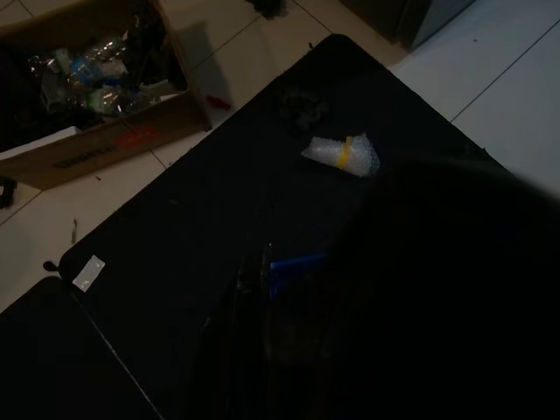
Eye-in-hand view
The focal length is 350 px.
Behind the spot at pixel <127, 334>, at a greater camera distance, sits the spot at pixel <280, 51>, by thirteen centimetres.
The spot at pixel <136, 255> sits seventy-one centimetres from the camera.
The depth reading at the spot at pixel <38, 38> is seventy-one centimetres.
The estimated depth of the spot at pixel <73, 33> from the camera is seventy-two centimetres.
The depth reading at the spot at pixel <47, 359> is sixty-eight centimetres.
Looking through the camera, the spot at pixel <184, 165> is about seventy-five centimetres away.
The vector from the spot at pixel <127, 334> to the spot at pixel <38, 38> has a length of sixty-two centimetres.
